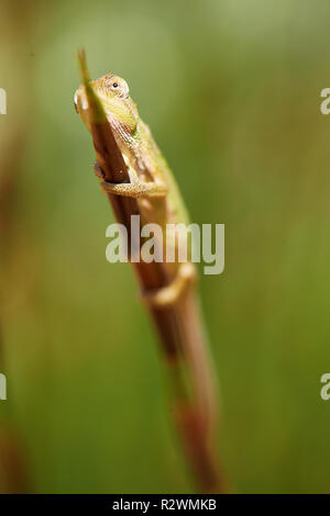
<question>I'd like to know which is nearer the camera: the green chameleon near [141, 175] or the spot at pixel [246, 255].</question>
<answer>the green chameleon near [141, 175]</answer>
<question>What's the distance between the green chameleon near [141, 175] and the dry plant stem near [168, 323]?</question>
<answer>23 mm</answer>
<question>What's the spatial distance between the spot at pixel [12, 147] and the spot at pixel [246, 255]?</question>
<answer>48 mm</answer>
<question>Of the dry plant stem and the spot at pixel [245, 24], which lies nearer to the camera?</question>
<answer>the dry plant stem</answer>
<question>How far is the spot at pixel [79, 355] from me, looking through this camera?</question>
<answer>137 mm</answer>
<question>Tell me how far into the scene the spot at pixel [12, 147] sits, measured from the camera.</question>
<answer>123 mm</answer>
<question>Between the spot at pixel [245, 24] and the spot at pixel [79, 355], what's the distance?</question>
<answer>68 mm</answer>
